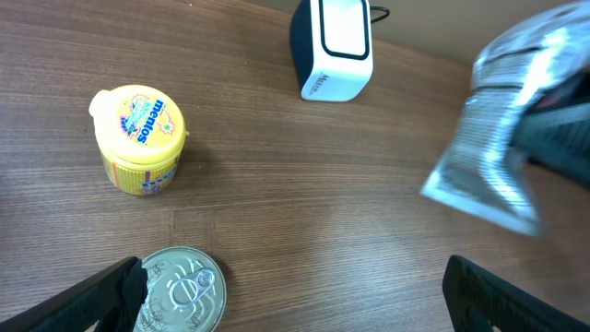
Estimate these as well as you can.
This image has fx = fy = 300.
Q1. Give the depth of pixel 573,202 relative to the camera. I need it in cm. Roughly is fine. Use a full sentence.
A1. The depth of pixel 573,202 is 61 cm.

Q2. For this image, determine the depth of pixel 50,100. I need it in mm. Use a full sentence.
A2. Relative to the camera, pixel 50,100 sits at a depth of 259 mm.

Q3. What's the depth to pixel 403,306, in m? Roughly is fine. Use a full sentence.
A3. The estimated depth of pixel 403,306 from the camera is 0.35 m.

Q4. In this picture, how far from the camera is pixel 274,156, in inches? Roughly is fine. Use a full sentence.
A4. Pixel 274,156 is at a depth of 13 in.

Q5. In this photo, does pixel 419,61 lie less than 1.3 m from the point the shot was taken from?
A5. yes

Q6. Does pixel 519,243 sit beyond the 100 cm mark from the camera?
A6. no

